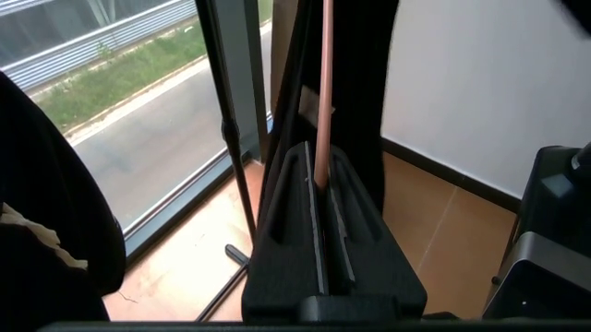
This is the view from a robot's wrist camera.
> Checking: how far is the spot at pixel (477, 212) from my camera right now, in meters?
About 1.417 m
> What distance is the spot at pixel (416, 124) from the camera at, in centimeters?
About 139.1 cm
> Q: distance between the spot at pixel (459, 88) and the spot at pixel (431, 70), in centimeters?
About 12.8 cm
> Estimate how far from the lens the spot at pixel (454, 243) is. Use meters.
About 1.311 m
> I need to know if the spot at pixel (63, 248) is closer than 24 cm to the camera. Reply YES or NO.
NO
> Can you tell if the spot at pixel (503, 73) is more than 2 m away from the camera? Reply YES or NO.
NO
